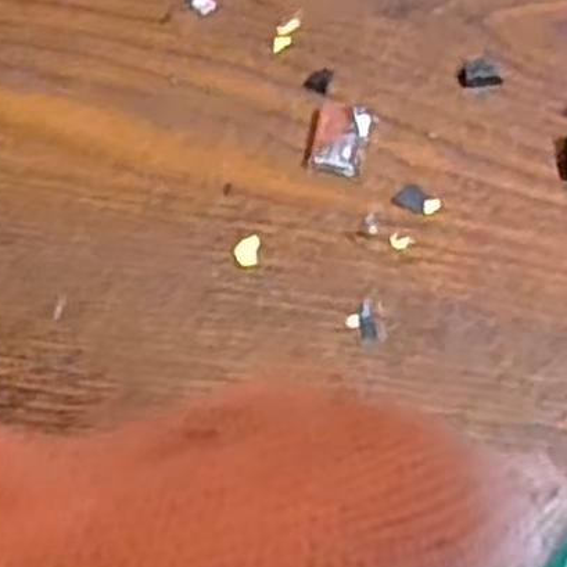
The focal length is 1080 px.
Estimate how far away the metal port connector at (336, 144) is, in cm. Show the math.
Edges: (348, 104), (329, 173)
Physical size ~ 2.0 cm
Size in the image = sqrt((348 - 329)**2 + (173 - 104)**2) = 72 px
Distance = focal length * physical size / size in the image = 1080 * 2.0 / 72 = 30.0 cm
